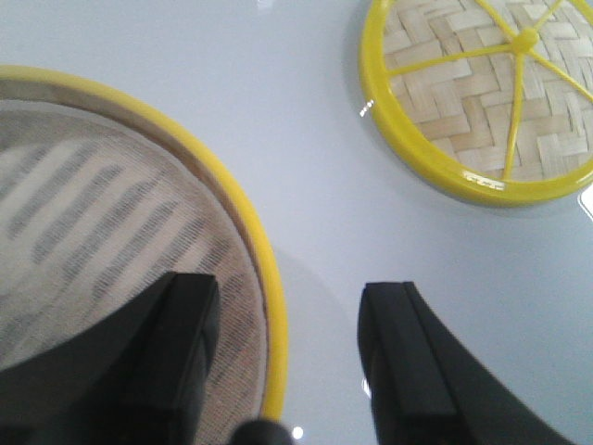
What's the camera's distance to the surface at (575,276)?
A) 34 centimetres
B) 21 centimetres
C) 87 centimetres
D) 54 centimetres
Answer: A) 34 centimetres
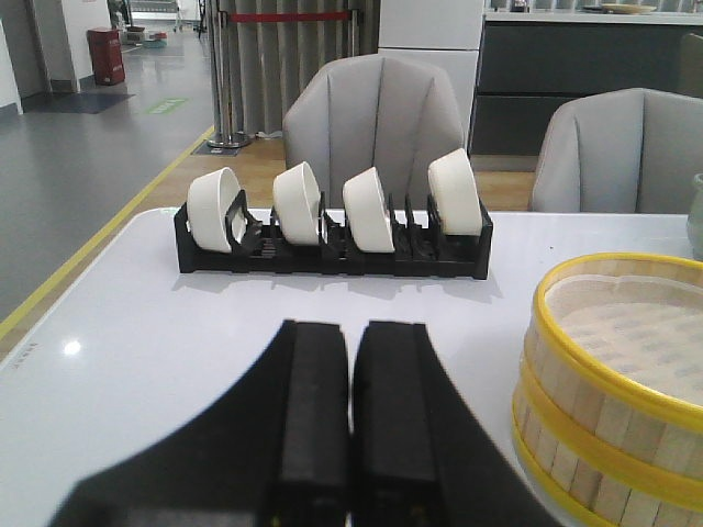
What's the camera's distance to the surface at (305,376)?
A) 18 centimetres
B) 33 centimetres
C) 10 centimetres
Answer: C) 10 centimetres
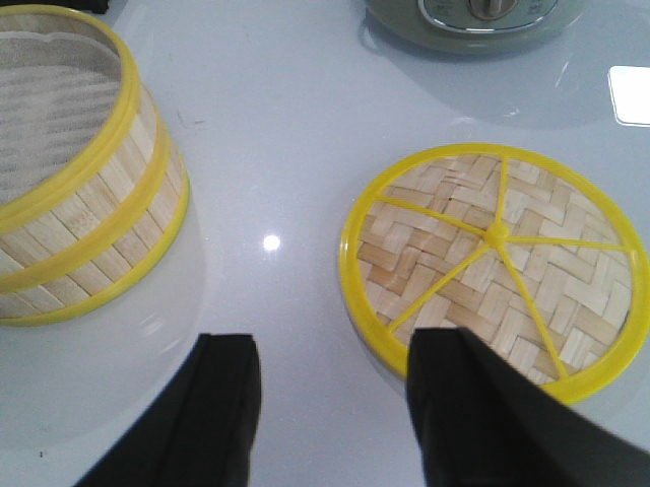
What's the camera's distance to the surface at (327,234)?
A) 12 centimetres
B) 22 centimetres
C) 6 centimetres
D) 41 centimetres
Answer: D) 41 centimetres
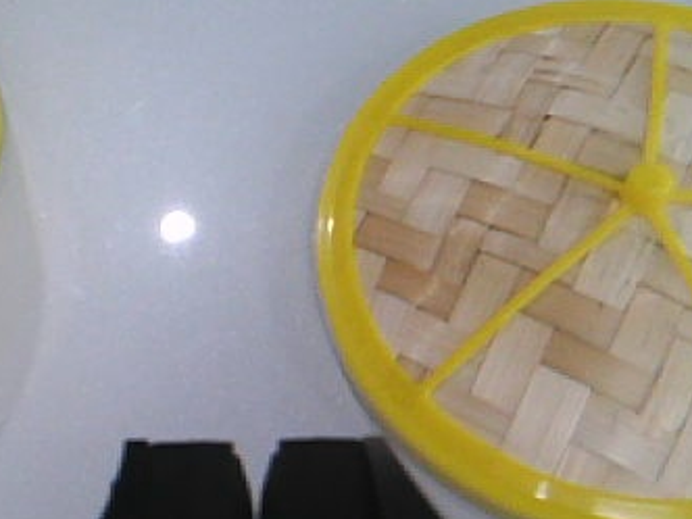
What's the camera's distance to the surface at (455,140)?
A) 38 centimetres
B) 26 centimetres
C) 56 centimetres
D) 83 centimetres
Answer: A) 38 centimetres
